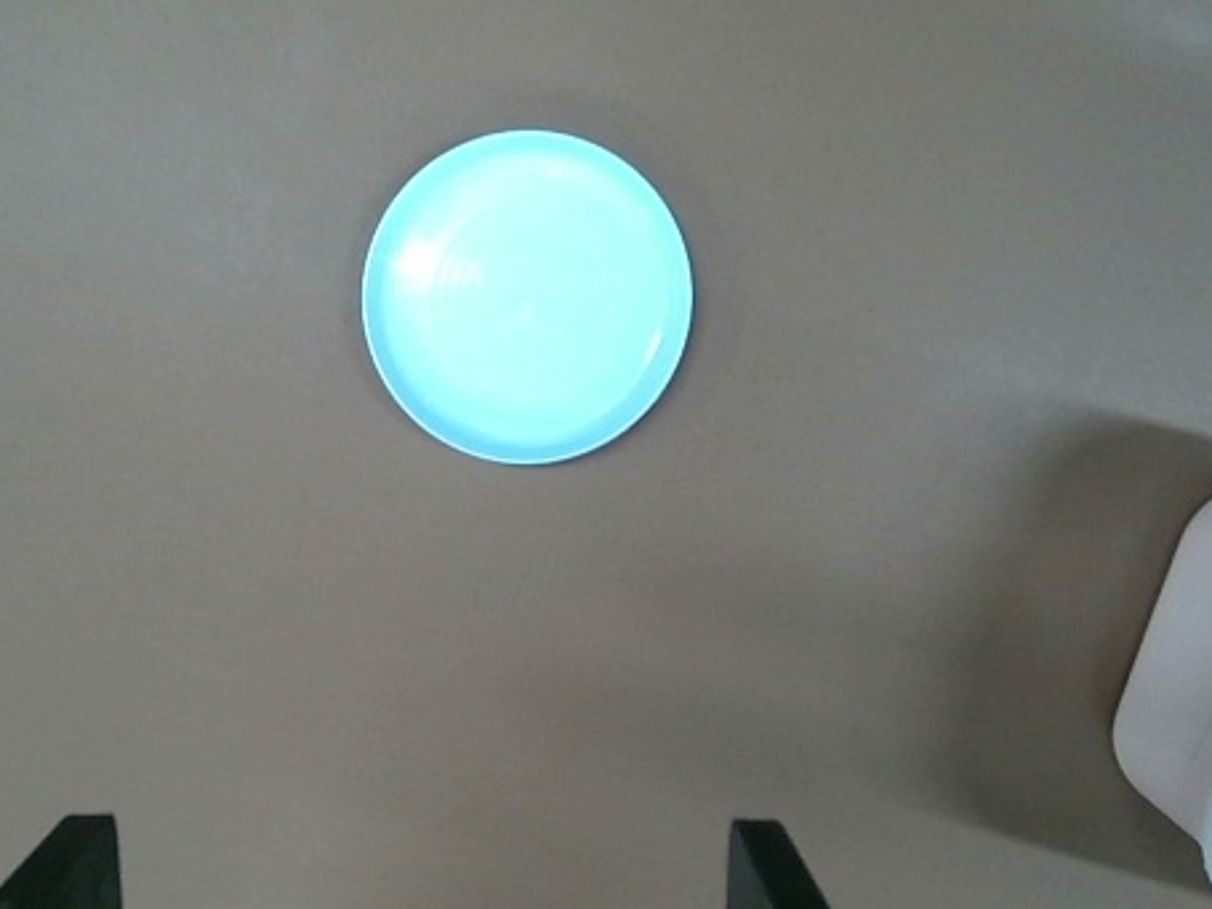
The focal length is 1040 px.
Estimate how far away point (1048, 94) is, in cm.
57.2
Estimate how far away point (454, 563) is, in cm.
61.8
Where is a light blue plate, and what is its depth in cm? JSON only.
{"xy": [528, 275], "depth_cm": 59.2}
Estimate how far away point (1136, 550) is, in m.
0.597
